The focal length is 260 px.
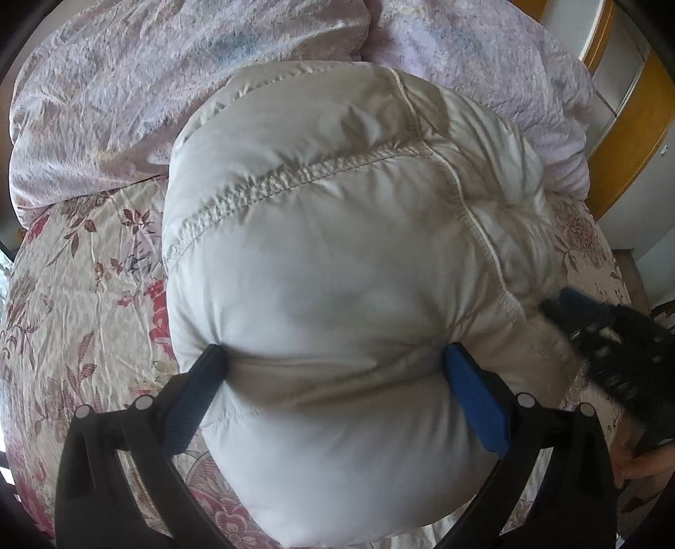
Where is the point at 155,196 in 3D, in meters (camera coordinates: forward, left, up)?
(0.241, 0.213, 0.091)

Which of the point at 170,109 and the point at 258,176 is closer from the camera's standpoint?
the point at 258,176

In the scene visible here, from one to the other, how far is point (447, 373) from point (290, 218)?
0.295 feet

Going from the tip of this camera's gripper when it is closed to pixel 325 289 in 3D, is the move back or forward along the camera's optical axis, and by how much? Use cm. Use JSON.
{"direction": "back", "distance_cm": 4.1}

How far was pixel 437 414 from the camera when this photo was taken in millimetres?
87

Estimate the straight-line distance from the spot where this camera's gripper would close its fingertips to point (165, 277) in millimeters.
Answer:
176

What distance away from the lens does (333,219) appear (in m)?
0.092

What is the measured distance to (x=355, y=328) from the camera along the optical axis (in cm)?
9.1

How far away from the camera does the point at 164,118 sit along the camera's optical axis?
7.80 inches

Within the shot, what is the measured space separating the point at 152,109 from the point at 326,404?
1.083 ft

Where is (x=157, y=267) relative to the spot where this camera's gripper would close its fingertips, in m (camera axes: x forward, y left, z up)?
(0.075, 0.171, 0.041)

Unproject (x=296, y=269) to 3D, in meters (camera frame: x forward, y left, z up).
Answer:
(0.089, 0.013, 0.001)

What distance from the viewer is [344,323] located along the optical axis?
0.296 feet

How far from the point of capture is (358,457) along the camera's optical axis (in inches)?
3.09

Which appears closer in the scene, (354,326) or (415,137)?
(354,326)

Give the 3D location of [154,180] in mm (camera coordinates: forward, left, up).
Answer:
(249, 225, 116)

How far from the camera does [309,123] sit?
0.321 ft

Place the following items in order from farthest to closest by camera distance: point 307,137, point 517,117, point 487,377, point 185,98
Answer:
1. point 517,117
2. point 185,98
3. point 307,137
4. point 487,377

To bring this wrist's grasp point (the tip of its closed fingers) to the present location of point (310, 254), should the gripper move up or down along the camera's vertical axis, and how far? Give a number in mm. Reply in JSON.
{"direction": "up", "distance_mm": 41}

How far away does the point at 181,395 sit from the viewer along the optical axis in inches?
2.66

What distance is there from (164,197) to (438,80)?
0.361 metres

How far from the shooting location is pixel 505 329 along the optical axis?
107 millimetres

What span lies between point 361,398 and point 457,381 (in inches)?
1.54

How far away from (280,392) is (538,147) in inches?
18.97

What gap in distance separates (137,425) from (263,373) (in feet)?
0.177

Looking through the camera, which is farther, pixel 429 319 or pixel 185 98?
pixel 185 98

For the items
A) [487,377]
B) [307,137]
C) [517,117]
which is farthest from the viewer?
[517,117]
